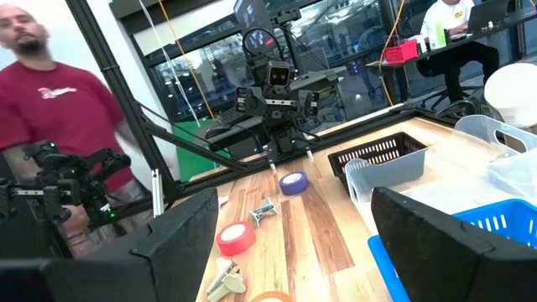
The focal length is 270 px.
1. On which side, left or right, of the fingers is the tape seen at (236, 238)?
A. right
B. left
B
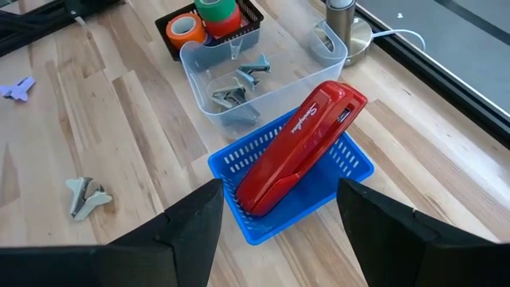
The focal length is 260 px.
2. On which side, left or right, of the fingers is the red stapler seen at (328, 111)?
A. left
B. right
B
